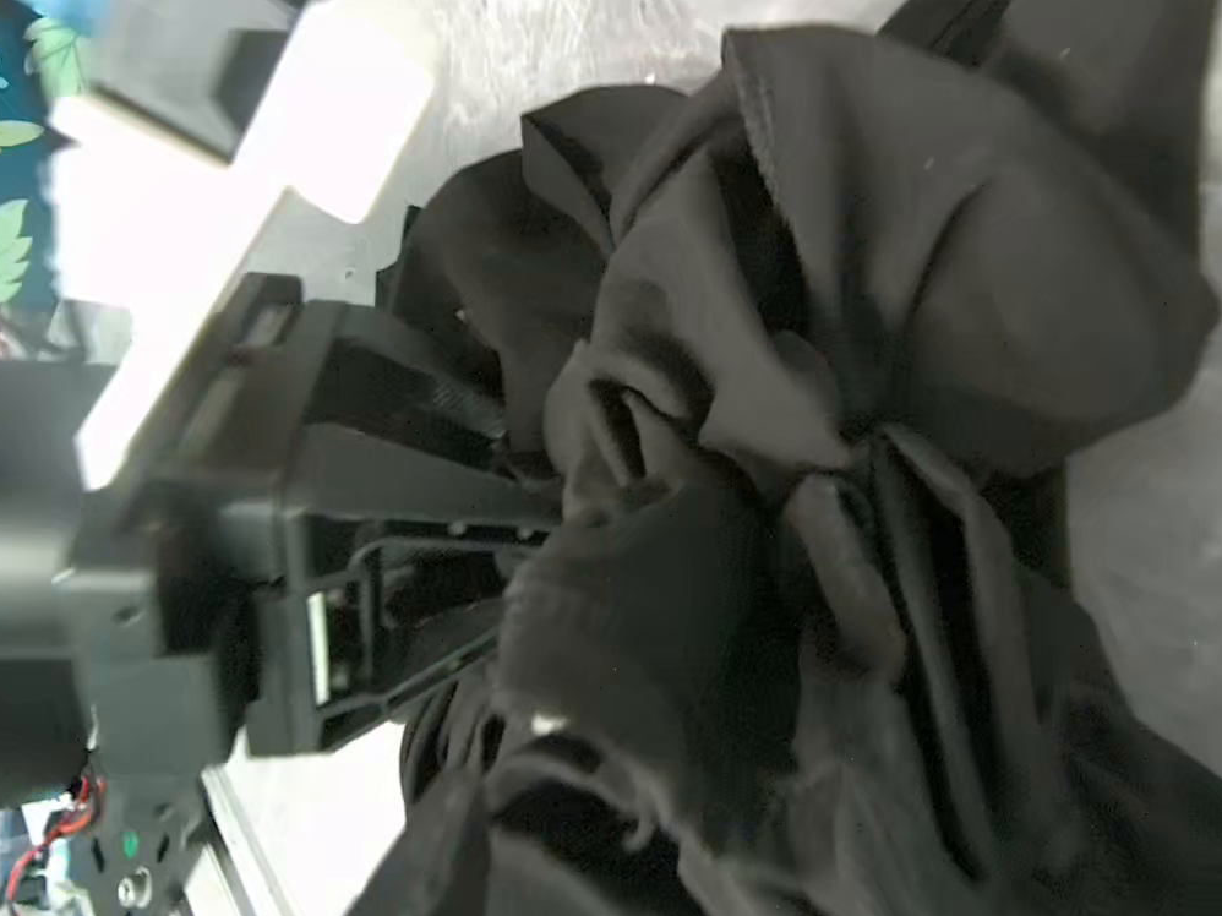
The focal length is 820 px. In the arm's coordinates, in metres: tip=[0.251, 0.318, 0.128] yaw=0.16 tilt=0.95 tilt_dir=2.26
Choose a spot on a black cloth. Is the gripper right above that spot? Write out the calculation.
Black cloth: pixel (808, 292)
Spot straight below the gripper: (748, 775)
Gap right in the picture ≈ 0.004 m
Gap up in the picture ≈ 0.072 m
Picture right, in the arm's axes = (cos(yaw), sin(yaw)) = (cos(0.16), sin(0.16)) = (0.987, 0.159)
Picture up, in the arm's axes = (-sin(yaw), cos(yaw)) = (-0.159, 0.987)
Move = gap right · picture right + gap up · picture up = 0.004 · (0.987, 0.159) + 0.072 · (-0.159, 0.987) = (-0.007, 0.072) m
Target = tip + move = (0.251, 0.318) + (-0.007, 0.072) = (0.244, 0.390) m
Length of the move = √((-0.007)² + 0.072²) = 0.072 m
Lined up (within 0.02 m)? 0.072 ≥ 0.02, so no
